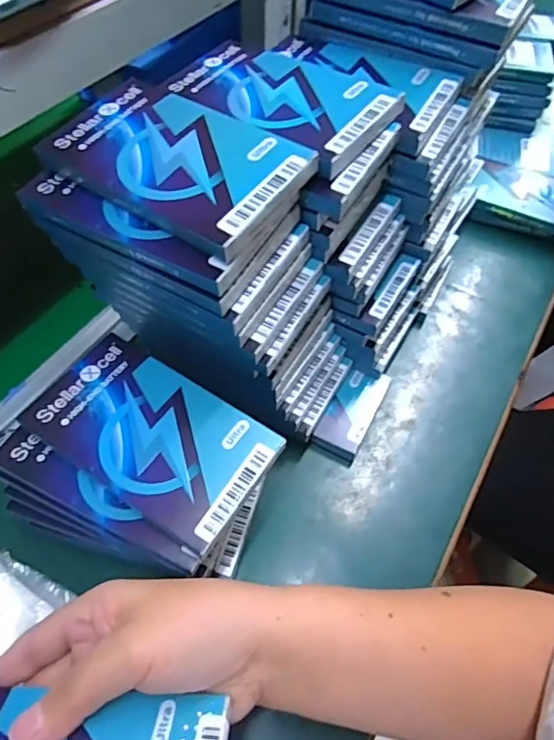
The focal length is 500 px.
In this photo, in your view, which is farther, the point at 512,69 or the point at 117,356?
the point at 512,69

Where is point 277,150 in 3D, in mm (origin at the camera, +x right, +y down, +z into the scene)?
(0, -112, 258)

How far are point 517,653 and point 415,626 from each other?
0.053 meters

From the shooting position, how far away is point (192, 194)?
0.246 m

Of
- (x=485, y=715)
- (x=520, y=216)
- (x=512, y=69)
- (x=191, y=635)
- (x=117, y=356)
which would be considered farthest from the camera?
(x=512, y=69)

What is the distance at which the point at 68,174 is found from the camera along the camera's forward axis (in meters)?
0.274

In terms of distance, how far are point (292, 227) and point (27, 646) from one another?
25.0cm

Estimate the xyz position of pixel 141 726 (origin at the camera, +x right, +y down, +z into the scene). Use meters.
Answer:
(-0.057, 0.150, 0.213)

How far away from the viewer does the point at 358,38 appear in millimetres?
352

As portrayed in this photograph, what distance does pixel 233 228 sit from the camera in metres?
0.233

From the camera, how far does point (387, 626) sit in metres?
0.249

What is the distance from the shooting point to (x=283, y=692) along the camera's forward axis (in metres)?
0.235

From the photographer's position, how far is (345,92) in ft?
0.964

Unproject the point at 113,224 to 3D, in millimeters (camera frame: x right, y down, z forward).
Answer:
(-84, -74, 258)

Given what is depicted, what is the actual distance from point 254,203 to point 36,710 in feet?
0.790

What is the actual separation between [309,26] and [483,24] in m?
0.121

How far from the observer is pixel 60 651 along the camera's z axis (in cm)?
23.9

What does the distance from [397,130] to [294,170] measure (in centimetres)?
8.9

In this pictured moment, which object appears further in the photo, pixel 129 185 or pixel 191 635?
pixel 129 185

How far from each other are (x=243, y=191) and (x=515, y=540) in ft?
1.818

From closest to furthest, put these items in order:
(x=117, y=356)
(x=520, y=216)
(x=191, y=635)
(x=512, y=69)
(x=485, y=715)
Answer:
(x=191, y=635)
(x=485, y=715)
(x=117, y=356)
(x=520, y=216)
(x=512, y=69)

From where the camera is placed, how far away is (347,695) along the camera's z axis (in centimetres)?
24.2

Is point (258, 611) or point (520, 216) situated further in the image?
point (520, 216)
